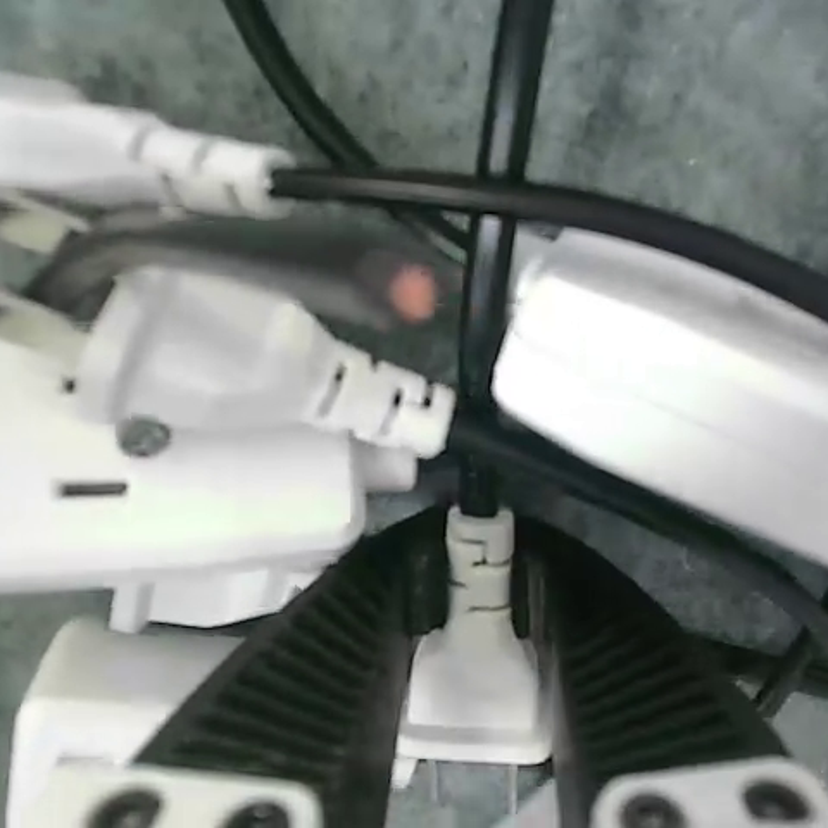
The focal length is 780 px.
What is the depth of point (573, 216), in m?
0.095
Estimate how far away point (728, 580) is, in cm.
14.3
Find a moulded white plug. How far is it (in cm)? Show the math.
Pixel: (470, 682)
Endpoints: (473, 760), (488, 518)
Apparent size = √((488 - 473)² + (760 - 518)²) = 242 px
True size ≈ 3.9 cm
Depth = focal length × true size / apparent size = 780 × 3.9 / 242 = 12.6 cm
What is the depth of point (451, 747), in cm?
12.2
